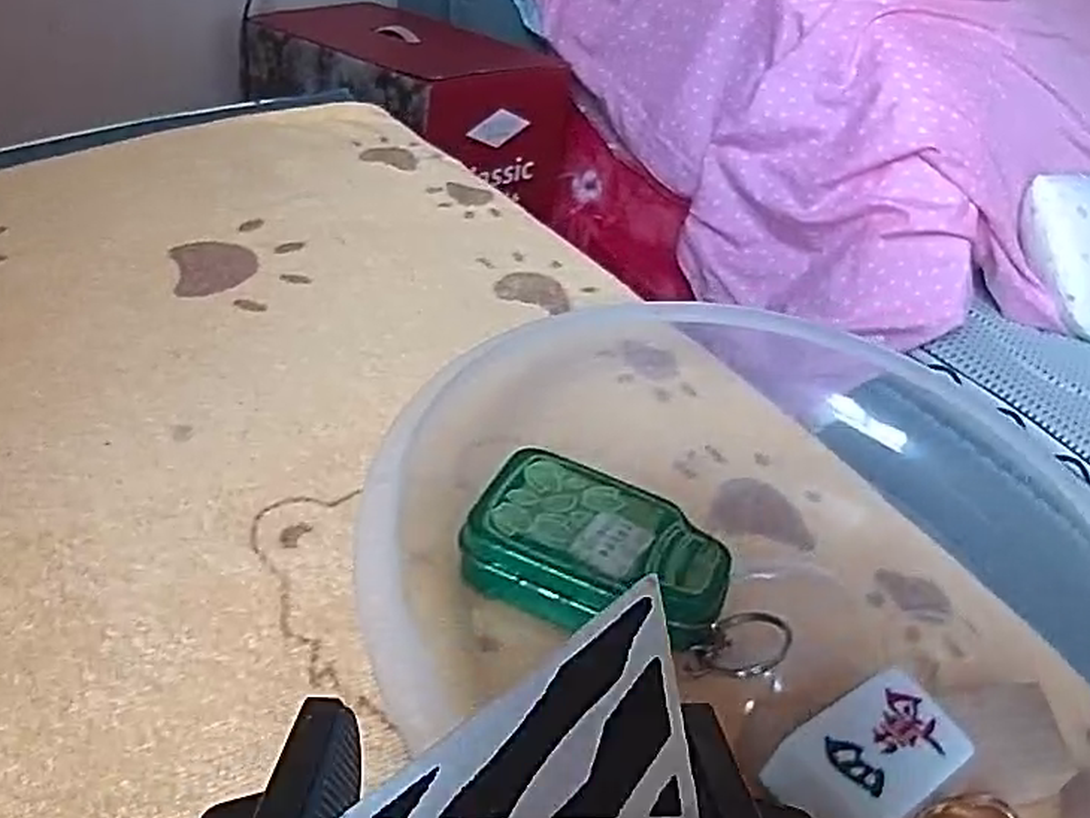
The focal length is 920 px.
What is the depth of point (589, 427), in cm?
29.5
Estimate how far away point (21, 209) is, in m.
0.36
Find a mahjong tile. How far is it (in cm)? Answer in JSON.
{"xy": [868, 759], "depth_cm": 17.1}
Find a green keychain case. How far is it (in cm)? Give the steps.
Location: (592, 538)
Endpoints: (474, 504), (721, 613)
Apparent size = √((721 − 474)² + (613 − 504)²) = 270 px
Actual size ≈ 6.7 cm
Distance from the camera = focal length × actual size / apparent size = 920 × 6.7 / 270 = 22.8 cm
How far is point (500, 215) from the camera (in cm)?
40.3
